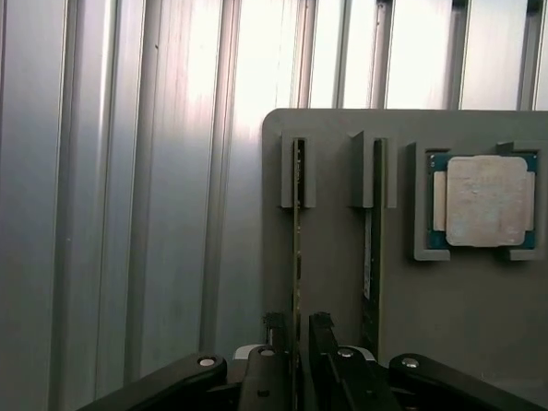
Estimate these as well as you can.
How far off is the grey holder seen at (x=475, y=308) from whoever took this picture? Depth: 0.187 metres.
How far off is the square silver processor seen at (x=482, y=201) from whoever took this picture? Depth: 0.172 metres.
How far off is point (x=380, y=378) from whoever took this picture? Depth: 0.088 metres.
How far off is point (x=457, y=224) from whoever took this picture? Depth: 0.173 metres.
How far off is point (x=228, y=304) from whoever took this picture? Depth: 0.191 metres.
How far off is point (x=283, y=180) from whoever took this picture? Depth: 0.167 metres.
